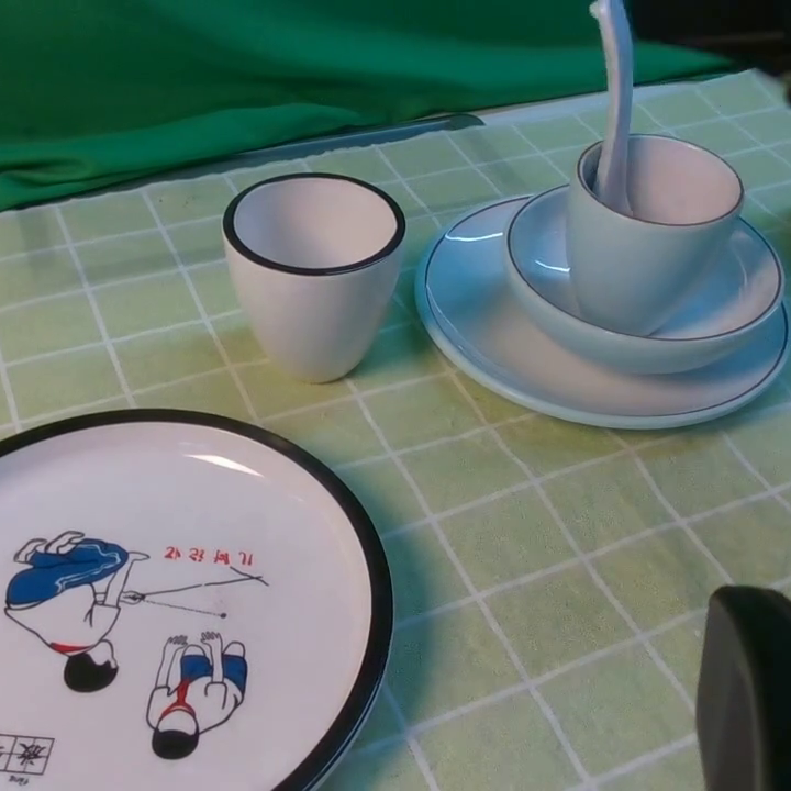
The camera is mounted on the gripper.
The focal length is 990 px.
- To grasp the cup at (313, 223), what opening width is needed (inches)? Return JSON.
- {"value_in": 2.7}
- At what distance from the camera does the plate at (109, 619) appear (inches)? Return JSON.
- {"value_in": 13.9}
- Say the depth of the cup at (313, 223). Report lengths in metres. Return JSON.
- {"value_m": 0.443}
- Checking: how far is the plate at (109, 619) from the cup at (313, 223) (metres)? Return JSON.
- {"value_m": 0.192}
